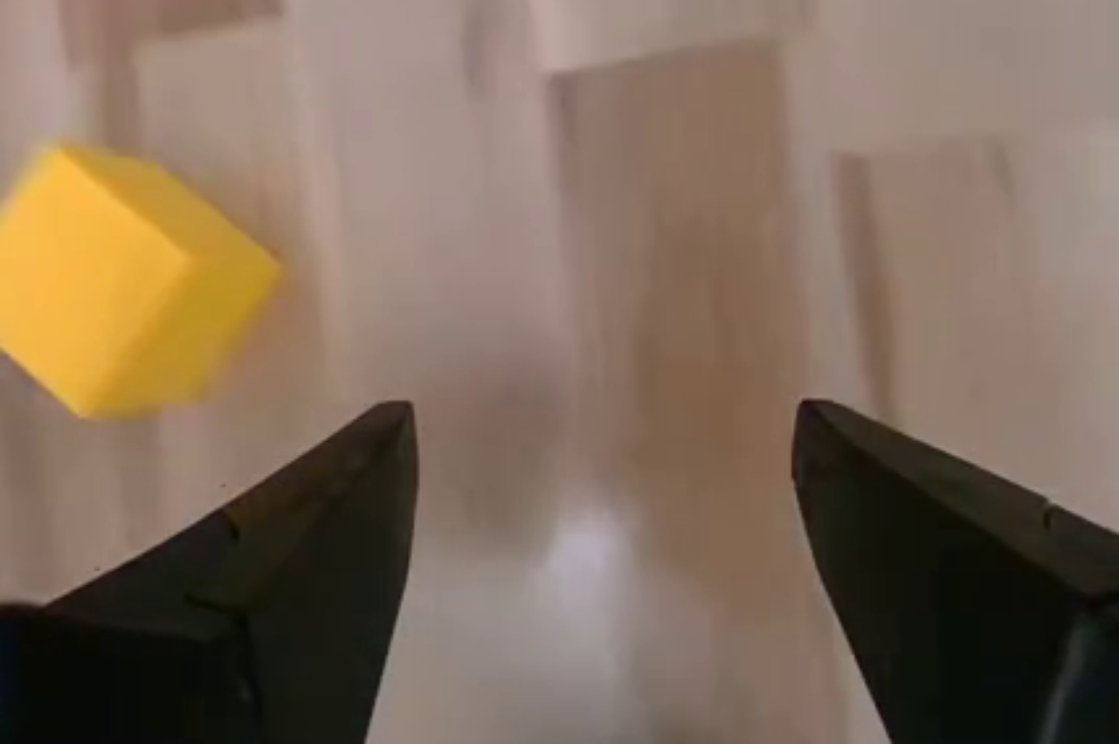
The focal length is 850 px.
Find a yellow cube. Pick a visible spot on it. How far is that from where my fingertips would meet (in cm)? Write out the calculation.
Where the fingertips would meet: at (617, 434), depth ≈ 10.9 cm
Yellow cube: at (113, 284), depth ≈ 12.2 cm
Forward = object depth - fingertip depth = 12.2 - 10.9 = 1.3 cm
Right of the fingertips ≈ -7.1 cm
Down from the fingertips ≈ -1.9 cm
Straight-line distance = sqrt(forward^2 + right^2 + down^2) = sqrt(1.3^2 + (-7.1)^2 + (-1.9)^2) = 7.5 cm
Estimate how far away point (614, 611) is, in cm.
14.0
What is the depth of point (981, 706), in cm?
7.0
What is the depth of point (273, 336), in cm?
15.0
